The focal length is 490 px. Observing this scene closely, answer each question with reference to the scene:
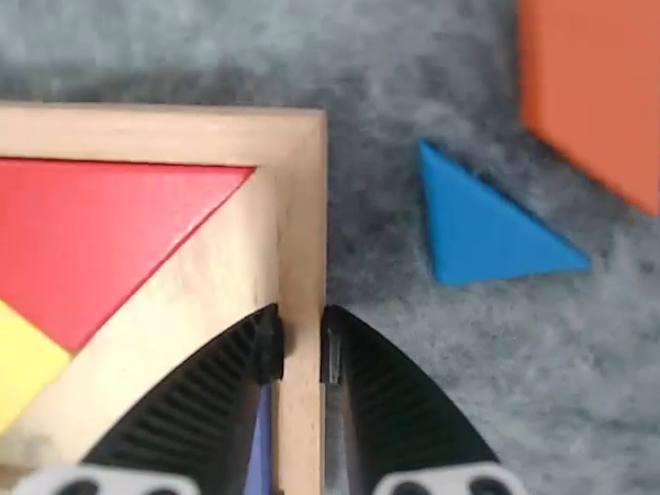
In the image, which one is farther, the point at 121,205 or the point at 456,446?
the point at 121,205

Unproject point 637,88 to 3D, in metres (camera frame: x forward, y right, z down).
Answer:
(0.096, 0.060, -0.031)

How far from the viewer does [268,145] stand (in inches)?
4.01

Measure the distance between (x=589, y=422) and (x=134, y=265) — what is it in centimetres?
12.7

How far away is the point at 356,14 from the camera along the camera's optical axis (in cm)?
10.2

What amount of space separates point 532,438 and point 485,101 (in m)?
0.095

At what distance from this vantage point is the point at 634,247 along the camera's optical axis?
118 millimetres

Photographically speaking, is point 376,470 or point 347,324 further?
point 347,324

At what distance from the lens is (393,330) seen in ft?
0.428

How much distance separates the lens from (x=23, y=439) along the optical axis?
145 mm

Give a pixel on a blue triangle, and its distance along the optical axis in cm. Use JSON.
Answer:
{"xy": [483, 226], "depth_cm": 10.9}

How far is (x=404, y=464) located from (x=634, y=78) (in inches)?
3.29

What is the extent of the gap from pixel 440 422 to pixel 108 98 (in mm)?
97

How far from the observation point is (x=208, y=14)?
0.103 m

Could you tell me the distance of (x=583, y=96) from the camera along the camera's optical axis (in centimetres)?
9.6

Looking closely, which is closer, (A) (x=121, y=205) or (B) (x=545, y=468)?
(A) (x=121, y=205)

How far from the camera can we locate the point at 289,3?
10.1cm

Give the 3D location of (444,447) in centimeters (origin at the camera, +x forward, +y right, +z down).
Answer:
(8.3, 1.9, 3.3)
